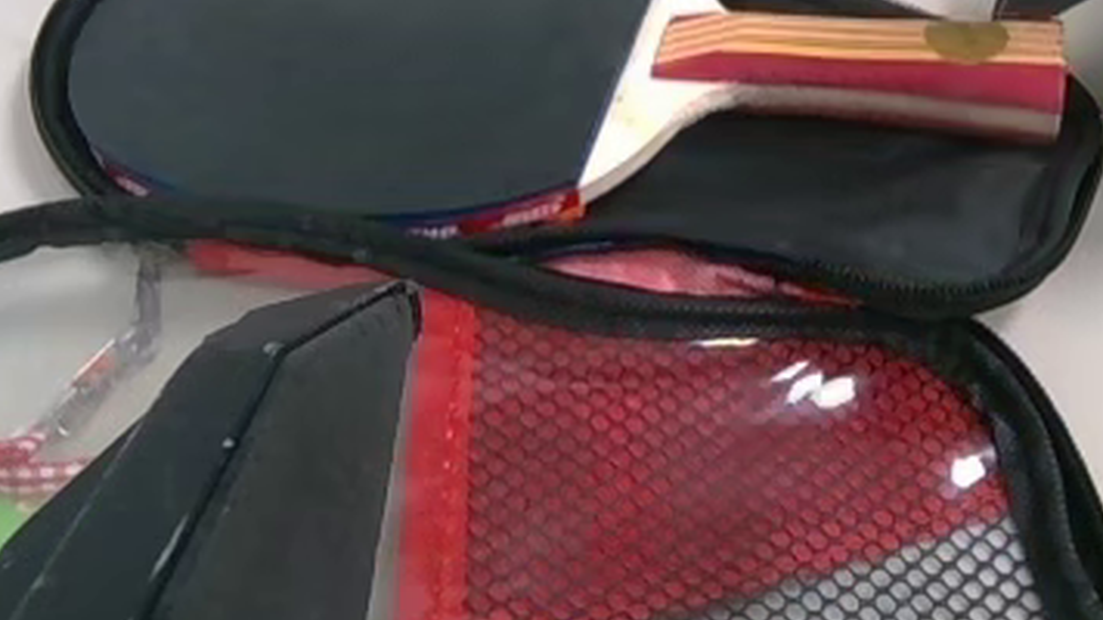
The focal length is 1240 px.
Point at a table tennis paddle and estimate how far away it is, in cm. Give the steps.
Position in the image: (506, 103)
Endpoints: (76, 42), (1064, 72)
Apparent size = sqrt((1064 - 76)^2 + (72 - 42)^2) = 988 px
Physical size ≈ 24.7 cm
Depth = focal length * physical size / apparent size = 1240 * 24.7 / 988 = 31.0 cm
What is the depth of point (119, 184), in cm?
27.8
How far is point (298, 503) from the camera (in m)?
0.075
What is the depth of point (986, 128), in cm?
28.4
